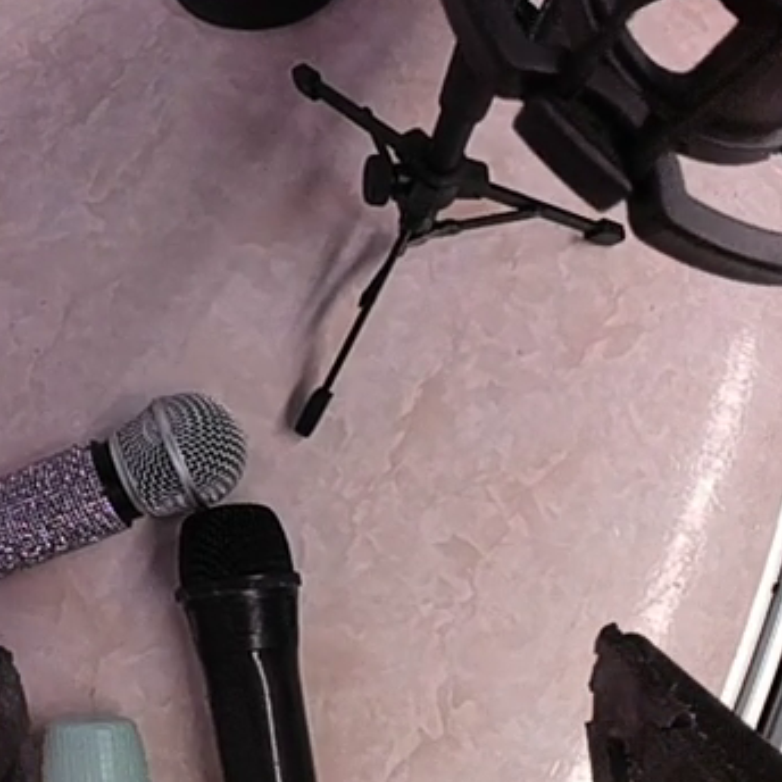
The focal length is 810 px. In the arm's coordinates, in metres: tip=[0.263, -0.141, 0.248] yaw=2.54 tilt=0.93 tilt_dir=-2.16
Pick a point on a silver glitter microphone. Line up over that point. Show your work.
Silver glitter microphone: at (173, 460)
Going straight down, the gripper lands at: (325, 676)
Offset right in the picture ≈ -0.056 m
Offset up in the picture ≈ 0.084 m
Picture right, in the arm's axes = (cos(yaw), sin(yaw)) = (cos(2.54), sin(2.54)) = (-0.824, 0.566)
Picture up, in the arm's axes = (-sin(yaw), cos(yaw)) = (-0.566, -0.824)
Move = offset right · picture right + offset up · picture up = -0.056 · (-0.824, 0.566) + 0.084 · (-0.566, -0.824) = (-0.001, -0.101) m
New position = tip + move = (0.263, -0.141) + (-0.001, -0.101) = (0.262, -0.242) m
Distance to move = √((-0.001)² + (-0.101)²) = 0.101 m
Lined up before moving (within 0.02 m)? 0.101 ≥ 0.02, so no
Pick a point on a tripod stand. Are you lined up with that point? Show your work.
Tripod stand: at (421, 173)
Going straight down, the gripper lands at: (325, 676)
Offset right in the picture ≈ 0.045 m
Offset up in the picture ≈ 0.189 m
Picture right, in the arm's axes = (cos(yaw), sin(yaw)) = (cos(2.54), sin(2.54)) = (-0.824, 0.566)
Picture up, in the arm's axes = (-sin(yaw), cos(yaw)) = (-0.566, -0.824)
Move = offset right · picture right + offset up · picture up = 0.045 · (-0.824, 0.566) + 0.189 · (-0.566, -0.824) = (-0.144, -0.130) m
New position = tip + move = (0.263, -0.141) + (-0.144, -0.130) = (0.119, -0.271) m
Distance to move = √((-0.144)² + (-0.130)²) = 0.194 m
Lined up (within 0.02 m)? 0.194 ≥ 0.02, so no
